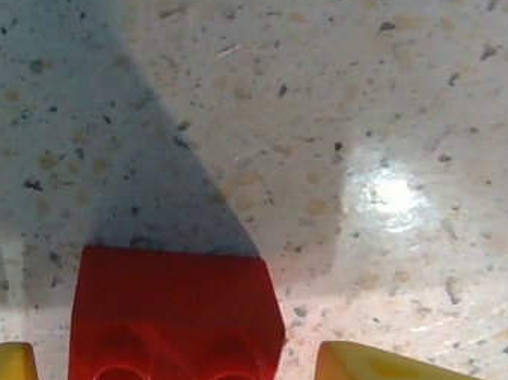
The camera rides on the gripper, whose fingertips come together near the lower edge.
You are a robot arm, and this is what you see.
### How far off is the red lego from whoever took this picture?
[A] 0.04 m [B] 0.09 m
[B]

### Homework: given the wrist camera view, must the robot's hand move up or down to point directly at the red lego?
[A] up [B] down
[A]

